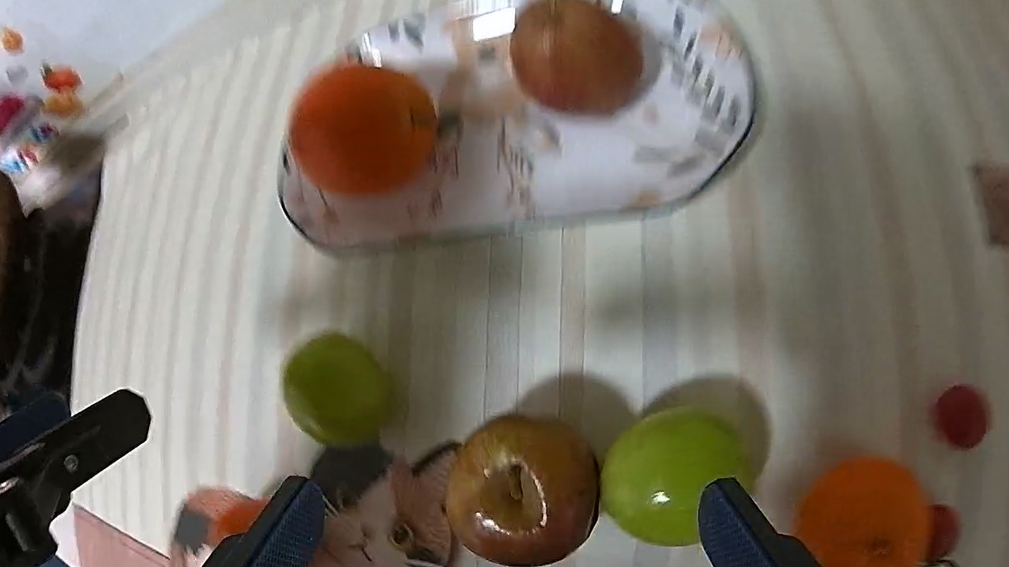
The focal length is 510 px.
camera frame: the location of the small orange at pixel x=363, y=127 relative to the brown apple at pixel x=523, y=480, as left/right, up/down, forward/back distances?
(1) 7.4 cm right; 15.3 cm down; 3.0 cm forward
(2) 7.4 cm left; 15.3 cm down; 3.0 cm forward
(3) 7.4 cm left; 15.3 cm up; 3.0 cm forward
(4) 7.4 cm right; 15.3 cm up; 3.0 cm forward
3
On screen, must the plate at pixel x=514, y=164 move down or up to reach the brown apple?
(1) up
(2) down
2
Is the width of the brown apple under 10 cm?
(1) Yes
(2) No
1
